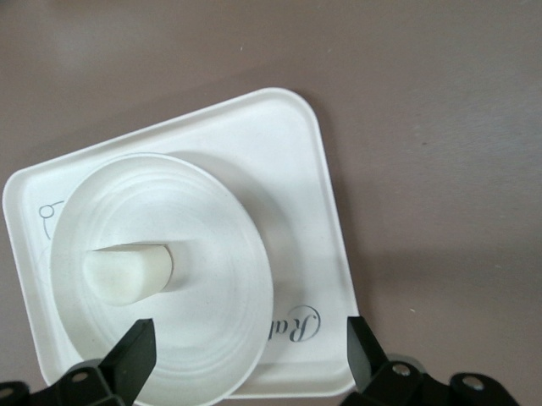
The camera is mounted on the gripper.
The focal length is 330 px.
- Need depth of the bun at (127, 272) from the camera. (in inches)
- About 9.4 in.
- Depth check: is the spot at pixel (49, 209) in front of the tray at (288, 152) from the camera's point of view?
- No.
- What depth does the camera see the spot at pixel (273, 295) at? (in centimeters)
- About 24.7 cm.
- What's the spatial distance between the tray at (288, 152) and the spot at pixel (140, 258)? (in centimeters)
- About 13.5 cm.
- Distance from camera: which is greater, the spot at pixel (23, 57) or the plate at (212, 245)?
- The spot at pixel (23, 57).
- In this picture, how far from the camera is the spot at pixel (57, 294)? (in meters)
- About 0.285 m.
